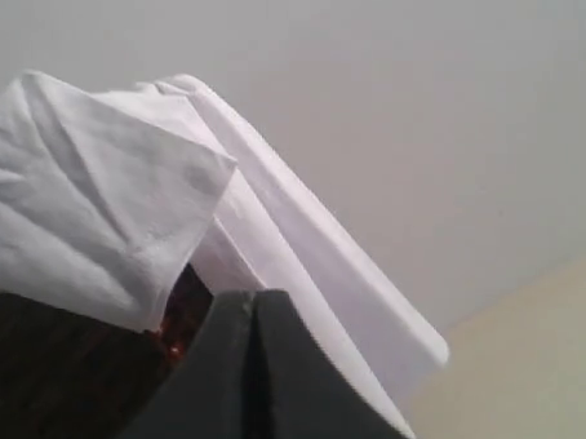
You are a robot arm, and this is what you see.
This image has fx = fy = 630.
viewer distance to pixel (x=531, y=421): 51 centimeters
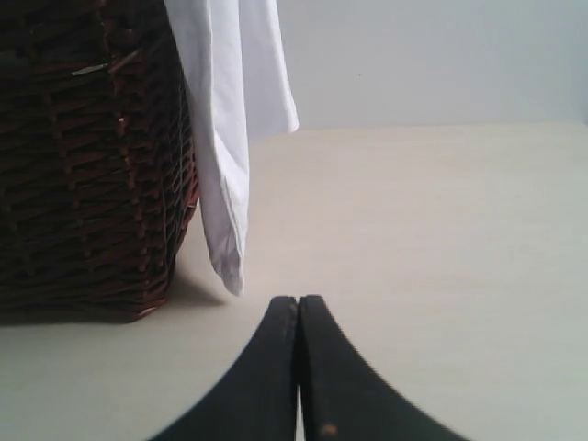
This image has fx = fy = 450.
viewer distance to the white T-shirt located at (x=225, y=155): 31 centimeters
